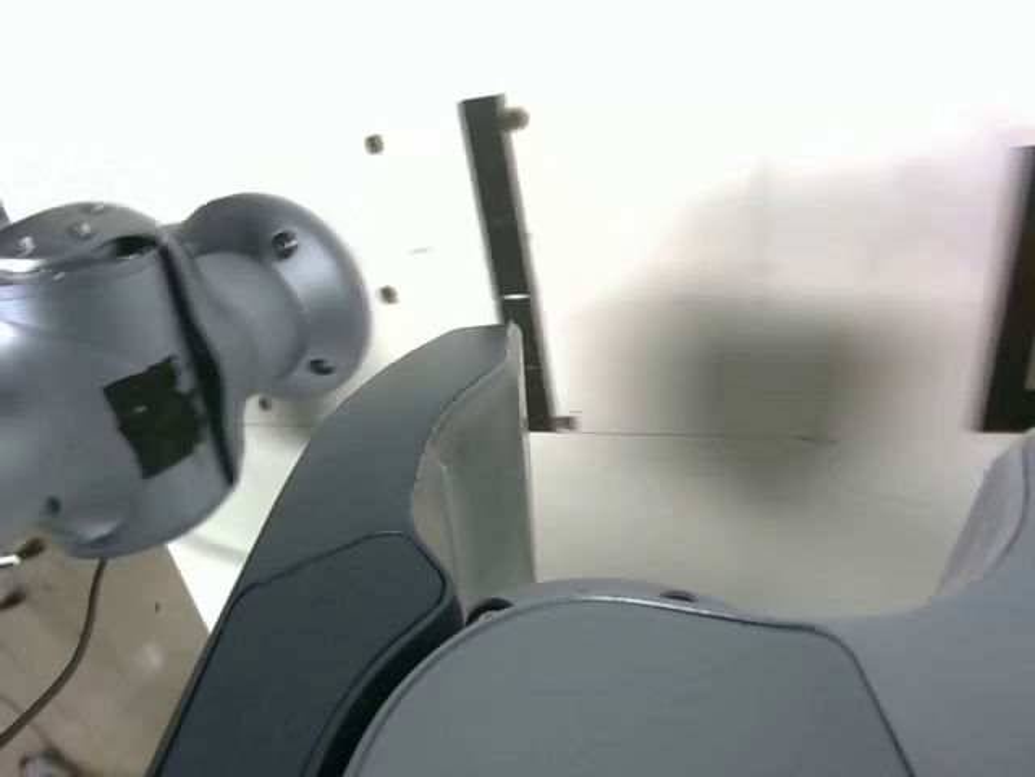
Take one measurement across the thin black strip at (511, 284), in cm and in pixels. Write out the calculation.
Real span ≈ 14.9 cm
Edge pixels: (480, 98), (537, 431)
Apparent span = √((537 − 480)² + (431 − 98)²) = 338 px
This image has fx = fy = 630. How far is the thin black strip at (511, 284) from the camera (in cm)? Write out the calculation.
Depth = focal length × real span / apparent span = 630 × 14.9 / 338 = 27.8 cm
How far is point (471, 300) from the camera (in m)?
0.285
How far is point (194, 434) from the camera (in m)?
0.233
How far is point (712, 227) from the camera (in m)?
0.241
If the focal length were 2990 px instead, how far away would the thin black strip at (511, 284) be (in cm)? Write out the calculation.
Depth = focal length × real span / apparent span = 2990 × 14.9 / 338 = 131.8 cm
